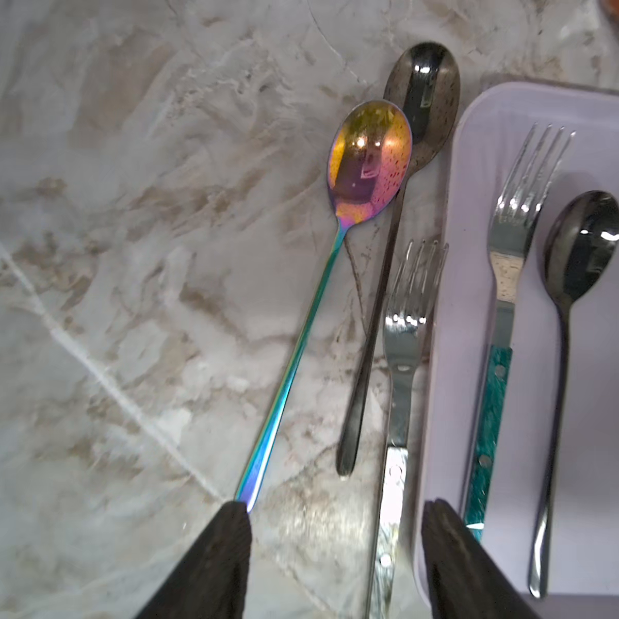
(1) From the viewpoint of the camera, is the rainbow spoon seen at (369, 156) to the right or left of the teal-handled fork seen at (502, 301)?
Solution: Left
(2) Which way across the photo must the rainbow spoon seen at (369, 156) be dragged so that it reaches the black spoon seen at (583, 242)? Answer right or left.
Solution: Right
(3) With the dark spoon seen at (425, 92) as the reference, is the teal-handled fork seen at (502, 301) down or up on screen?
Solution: Down
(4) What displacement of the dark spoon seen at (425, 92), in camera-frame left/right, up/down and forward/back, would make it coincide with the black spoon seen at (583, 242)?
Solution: 81 millimeters to the right; 70 millimeters down; 3 millimeters forward
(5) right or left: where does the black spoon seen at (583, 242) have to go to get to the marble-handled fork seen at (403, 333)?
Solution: Left
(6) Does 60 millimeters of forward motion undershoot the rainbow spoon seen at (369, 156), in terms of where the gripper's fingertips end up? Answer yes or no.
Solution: Yes
